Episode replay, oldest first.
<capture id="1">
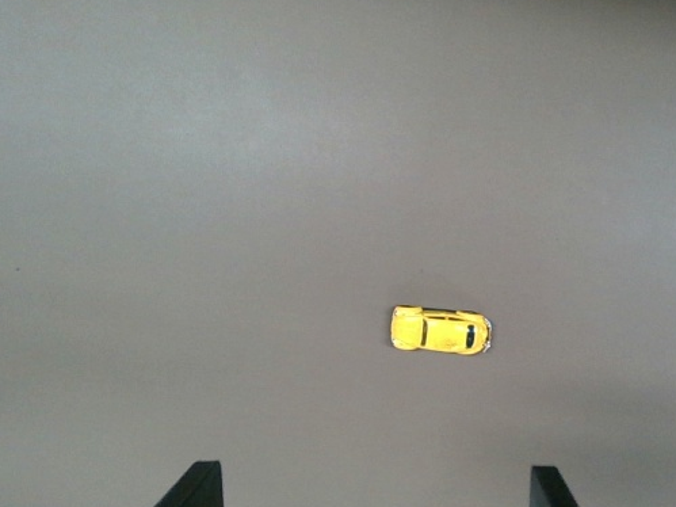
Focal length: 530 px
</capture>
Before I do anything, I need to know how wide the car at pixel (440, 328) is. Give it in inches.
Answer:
About 1.8 in.
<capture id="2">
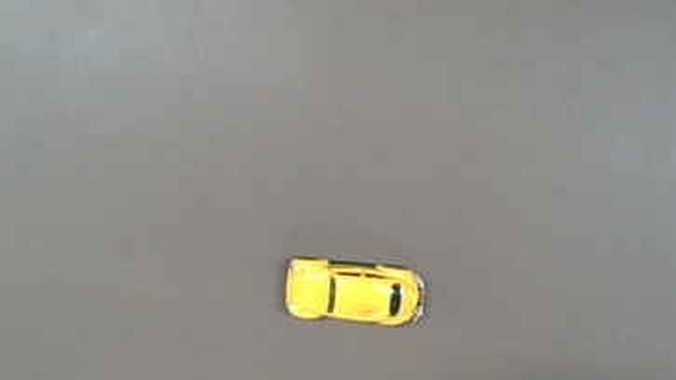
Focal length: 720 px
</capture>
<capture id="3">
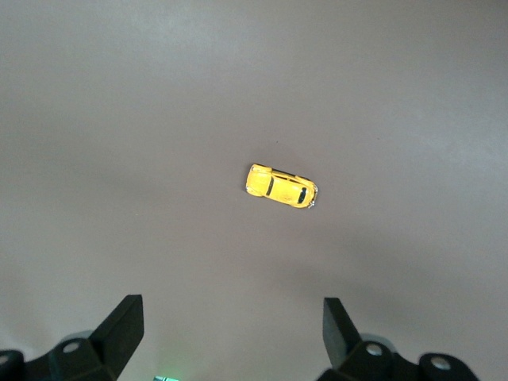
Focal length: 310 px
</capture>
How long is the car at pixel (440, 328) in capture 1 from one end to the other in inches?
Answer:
About 4.4 in.
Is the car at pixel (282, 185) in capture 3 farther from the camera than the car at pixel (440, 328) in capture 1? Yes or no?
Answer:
No.
